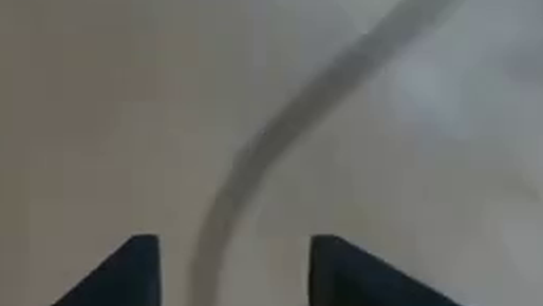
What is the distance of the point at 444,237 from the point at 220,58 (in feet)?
0.284

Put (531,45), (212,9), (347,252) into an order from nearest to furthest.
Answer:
(347,252)
(212,9)
(531,45)

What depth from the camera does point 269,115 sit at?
0.213 m

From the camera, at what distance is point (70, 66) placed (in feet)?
0.674

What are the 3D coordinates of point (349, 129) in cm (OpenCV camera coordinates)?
(2.3, -0.7, 21.7)

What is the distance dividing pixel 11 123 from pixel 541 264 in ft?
0.503

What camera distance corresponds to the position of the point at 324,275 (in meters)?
0.097

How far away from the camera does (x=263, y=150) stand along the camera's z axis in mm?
203

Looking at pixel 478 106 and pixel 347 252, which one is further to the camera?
pixel 478 106

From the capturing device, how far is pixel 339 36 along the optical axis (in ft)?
0.794

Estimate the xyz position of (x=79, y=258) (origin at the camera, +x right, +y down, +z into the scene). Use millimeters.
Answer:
(-48, 27, 169)

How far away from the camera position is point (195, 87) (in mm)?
212

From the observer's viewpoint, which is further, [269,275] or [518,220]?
[518,220]

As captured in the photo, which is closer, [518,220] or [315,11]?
[518,220]

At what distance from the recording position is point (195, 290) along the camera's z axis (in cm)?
17.2

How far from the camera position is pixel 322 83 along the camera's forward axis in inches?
8.91

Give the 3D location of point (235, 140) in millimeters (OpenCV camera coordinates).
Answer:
(-11, -4, 204)

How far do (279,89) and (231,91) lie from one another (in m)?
0.016

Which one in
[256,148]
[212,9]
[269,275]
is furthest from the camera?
[212,9]

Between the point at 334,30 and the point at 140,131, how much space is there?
0.275 ft

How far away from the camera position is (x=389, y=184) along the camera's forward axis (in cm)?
20.8

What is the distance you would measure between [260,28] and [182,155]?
62mm
